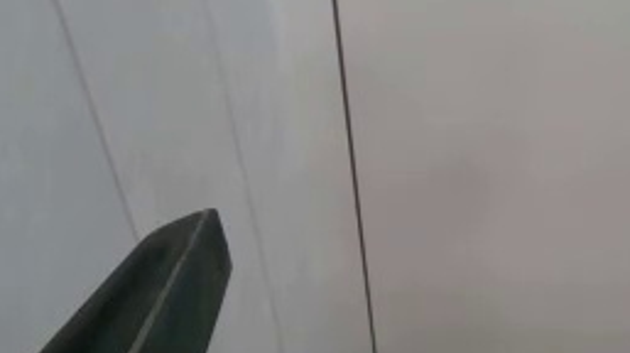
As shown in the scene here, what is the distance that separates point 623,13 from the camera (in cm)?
50.6

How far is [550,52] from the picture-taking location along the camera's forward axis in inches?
20.95

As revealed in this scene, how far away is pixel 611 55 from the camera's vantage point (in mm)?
527

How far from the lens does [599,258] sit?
0.633m

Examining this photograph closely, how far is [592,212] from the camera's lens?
23.96 inches

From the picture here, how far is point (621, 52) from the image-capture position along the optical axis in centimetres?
52.4
